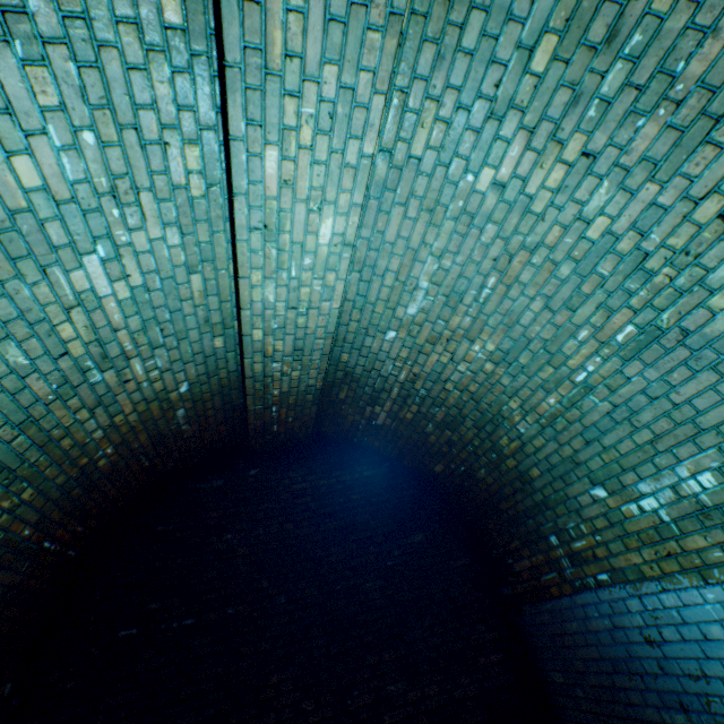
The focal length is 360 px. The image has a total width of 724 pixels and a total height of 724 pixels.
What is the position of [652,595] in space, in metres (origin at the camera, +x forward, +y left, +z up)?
(2.56, -2.05, -1.65)

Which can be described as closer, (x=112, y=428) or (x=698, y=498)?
(x=698, y=498)

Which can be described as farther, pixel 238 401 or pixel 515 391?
pixel 238 401

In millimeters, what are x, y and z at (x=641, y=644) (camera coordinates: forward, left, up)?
(2658, -2056, -2073)

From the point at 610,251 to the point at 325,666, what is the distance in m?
4.46

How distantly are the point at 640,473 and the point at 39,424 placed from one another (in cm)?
412

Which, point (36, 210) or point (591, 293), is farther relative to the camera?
point (591, 293)

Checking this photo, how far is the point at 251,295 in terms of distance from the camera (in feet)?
9.09

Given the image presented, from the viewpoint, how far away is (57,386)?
2.38 metres

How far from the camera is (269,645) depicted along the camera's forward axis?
368 cm

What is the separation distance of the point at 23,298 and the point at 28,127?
0.85m

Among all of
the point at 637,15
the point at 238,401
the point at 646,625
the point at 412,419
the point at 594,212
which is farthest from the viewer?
the point at 412,419

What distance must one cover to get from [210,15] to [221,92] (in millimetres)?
288

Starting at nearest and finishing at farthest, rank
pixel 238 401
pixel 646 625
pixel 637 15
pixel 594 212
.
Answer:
pixel 637 15
pixel 594 212
pixel 646 625
pixel 238 401

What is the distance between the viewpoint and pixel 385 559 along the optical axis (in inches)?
171

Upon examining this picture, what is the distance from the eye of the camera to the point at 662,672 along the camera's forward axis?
2537mm

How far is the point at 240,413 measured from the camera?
424cm

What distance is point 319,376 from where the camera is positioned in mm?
3826

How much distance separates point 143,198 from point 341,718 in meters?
4.67

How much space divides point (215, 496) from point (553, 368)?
3974 millimetres

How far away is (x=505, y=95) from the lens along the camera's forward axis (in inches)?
77.1

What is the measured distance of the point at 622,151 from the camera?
6.32ft

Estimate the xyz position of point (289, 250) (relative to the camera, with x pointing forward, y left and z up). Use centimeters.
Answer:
(253, 51, 78)
